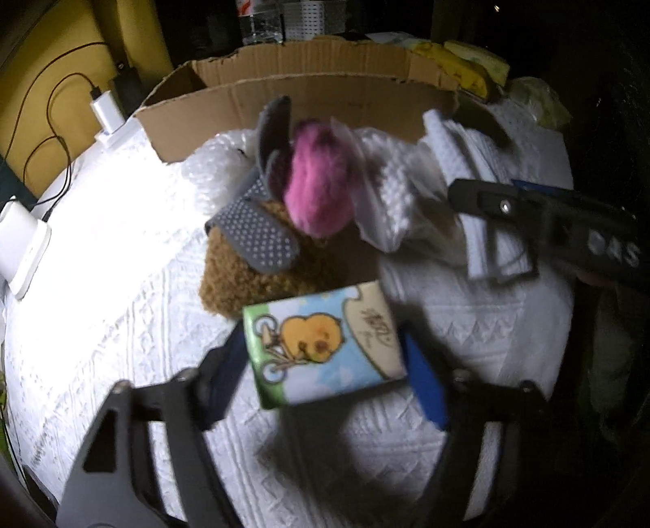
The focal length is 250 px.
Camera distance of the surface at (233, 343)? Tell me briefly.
Somewhere near 9.4 centimeters.
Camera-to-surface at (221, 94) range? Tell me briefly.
13.1 centimeters.
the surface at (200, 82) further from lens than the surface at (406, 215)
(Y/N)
Y
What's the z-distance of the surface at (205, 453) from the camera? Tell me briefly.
Approximately 4.5 centimeters.
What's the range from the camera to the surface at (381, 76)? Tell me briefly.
It's roughly 12.5 centimeters from the lens.
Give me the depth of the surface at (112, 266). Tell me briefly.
Estimated at 14.0 centimeters.
